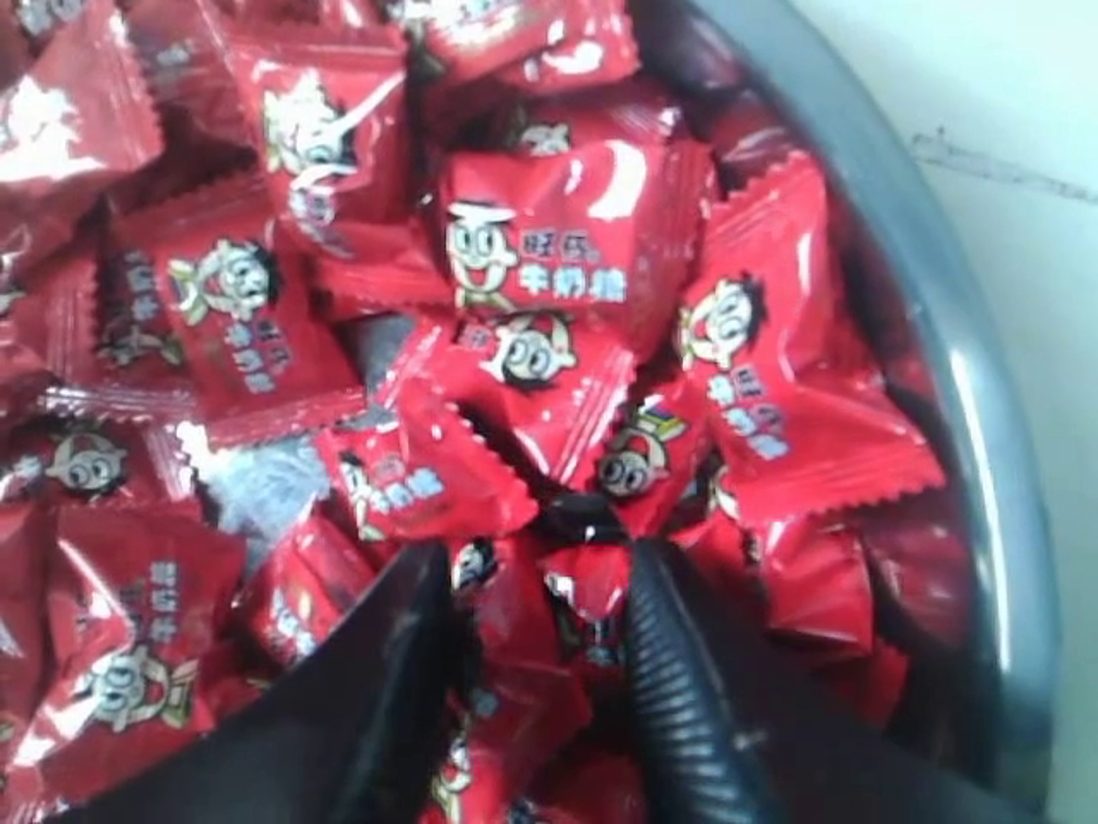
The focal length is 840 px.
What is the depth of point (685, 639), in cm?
8.9
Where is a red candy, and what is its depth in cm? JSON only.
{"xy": [814, 436], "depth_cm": 10.5}
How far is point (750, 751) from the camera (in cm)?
6.9
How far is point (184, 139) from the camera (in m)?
0.127
